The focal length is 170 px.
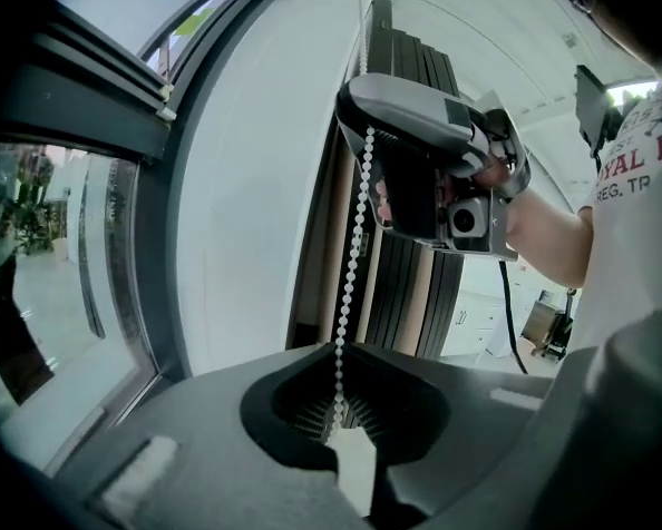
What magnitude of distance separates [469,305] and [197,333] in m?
1.589

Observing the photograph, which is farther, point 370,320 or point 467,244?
point 370,320

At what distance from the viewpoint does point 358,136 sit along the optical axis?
9.3 cm

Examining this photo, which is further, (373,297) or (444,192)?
(373,297)

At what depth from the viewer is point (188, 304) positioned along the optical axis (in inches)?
11.99

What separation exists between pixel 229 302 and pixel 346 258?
0.853 ft

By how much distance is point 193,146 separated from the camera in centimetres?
23.0

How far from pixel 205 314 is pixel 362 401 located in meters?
0.376

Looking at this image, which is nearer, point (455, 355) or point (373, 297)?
point (373, 297)

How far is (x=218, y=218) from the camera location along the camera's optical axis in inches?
10.62

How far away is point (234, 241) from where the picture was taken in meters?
0.282

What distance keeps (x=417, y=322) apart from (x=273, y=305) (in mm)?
494

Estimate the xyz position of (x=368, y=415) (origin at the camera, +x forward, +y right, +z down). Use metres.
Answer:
(0.073, 0.020, 0.084)

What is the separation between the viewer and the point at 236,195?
0.863 ft

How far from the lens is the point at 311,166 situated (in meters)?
0.262

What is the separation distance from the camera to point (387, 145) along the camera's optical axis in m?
0.096

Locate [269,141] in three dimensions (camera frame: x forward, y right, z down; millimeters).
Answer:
(244, -108, -214)

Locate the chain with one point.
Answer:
(353, 261)
